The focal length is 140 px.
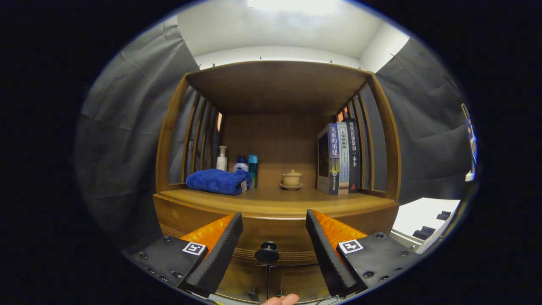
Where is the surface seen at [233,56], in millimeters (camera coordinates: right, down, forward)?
(-434, -1169, 1012)

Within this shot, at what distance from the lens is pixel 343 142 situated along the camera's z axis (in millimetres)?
438

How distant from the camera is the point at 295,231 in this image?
20.5 centimetres

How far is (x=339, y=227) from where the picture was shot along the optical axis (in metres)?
0.09

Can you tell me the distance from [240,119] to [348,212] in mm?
683

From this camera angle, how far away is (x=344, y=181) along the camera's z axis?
0.42 meters

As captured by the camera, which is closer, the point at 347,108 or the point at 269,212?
the point at 269,212

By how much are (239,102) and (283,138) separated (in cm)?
29.7

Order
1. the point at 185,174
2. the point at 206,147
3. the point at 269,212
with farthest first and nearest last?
1. the point at 206,147
2. the point at 185,174
3. the point at 269,212

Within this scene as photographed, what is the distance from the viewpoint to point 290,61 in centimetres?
31.2

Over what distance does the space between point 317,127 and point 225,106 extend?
1.608 ft

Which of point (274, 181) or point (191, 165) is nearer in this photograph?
point (191, 165)

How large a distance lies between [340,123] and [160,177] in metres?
0.61

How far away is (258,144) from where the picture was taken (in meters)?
0.68

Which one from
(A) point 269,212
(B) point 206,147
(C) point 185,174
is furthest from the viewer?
(B) point 206,147

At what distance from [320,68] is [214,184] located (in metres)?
0.54

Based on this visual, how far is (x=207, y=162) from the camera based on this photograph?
1.824 feet

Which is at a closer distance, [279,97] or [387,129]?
[387,129]

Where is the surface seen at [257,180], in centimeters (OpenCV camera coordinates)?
(-8.3, 14.3, 62.8)

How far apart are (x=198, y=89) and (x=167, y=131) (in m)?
0.28

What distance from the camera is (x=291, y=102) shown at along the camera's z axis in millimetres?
578

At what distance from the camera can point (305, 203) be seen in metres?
0.32

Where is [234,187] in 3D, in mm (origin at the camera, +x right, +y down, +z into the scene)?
(-121, 115, 385)
